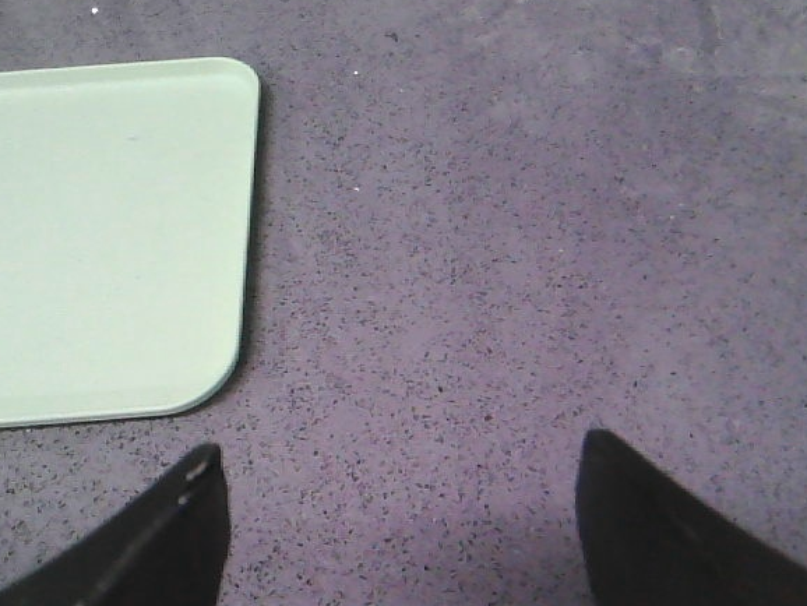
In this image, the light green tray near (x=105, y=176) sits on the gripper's left.
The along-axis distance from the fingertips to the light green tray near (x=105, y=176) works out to 13.0 in.
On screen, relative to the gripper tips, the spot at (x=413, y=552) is lower.
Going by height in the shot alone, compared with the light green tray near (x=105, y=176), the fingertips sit lower.
